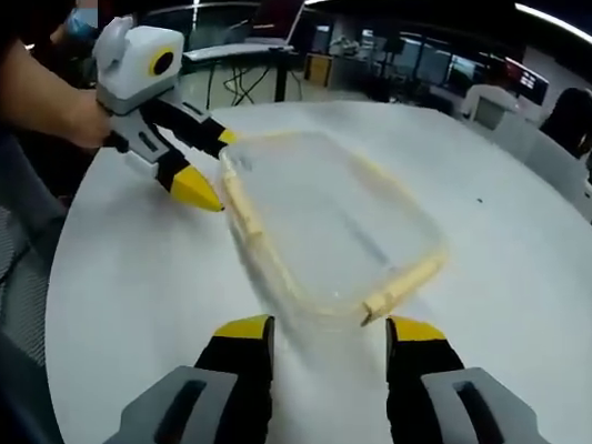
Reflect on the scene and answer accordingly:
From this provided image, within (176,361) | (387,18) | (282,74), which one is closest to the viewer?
(176,361)

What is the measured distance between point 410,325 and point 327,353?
0.235 ft

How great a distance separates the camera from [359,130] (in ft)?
1.458

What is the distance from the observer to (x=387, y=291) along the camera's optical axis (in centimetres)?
9.6

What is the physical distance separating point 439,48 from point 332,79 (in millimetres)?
2390

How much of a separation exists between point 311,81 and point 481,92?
12.969 feet

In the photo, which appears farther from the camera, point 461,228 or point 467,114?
point 467,114

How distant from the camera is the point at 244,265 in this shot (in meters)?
0.187

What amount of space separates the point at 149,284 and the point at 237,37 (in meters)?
5.733

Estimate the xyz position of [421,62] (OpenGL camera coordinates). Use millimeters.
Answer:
(2397, 3218, -3390)

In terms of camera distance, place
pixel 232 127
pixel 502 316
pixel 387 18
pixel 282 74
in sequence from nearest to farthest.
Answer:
pixel 502 316 < pixel 232 127 < pixel 282 74 < pixel 387 18

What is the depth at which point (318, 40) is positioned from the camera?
412.5 cm

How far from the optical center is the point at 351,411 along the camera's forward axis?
0.107 m

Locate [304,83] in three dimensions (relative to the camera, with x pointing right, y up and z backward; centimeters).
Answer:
(11.2, 299.1, -446.4)

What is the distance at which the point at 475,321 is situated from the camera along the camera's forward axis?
147mm

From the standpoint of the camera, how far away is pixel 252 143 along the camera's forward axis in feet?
0.660

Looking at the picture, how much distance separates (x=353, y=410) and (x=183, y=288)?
0.149m

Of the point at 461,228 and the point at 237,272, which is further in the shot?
the point at 461,228

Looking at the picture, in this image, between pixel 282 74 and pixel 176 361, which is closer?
pixel 176 361

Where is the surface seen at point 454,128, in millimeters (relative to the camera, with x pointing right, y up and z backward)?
(539, 327, -627)

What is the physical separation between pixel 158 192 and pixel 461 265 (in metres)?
0.352

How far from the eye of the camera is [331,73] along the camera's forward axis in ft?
13.735

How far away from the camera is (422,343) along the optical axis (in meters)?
0.074
